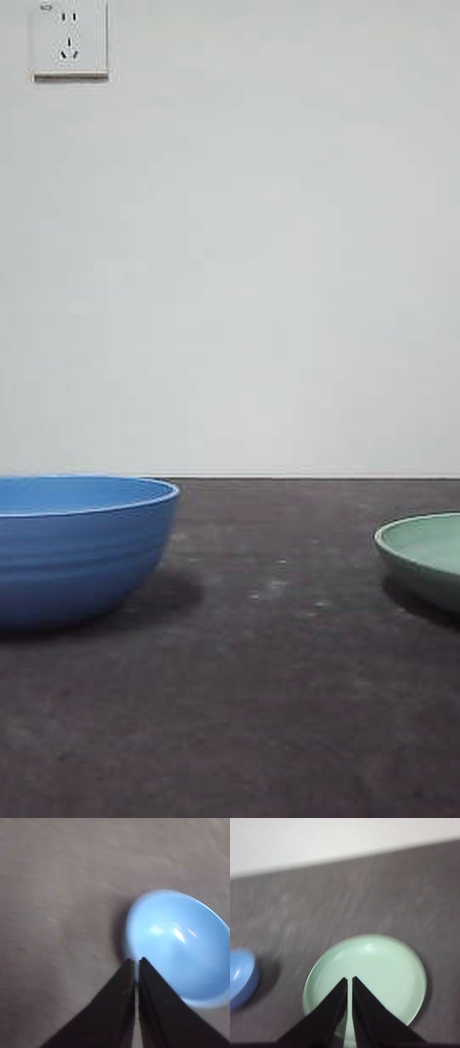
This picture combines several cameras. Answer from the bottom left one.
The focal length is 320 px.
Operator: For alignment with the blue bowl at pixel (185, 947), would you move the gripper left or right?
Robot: right
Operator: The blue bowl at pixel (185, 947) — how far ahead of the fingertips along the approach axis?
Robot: 9.2 in
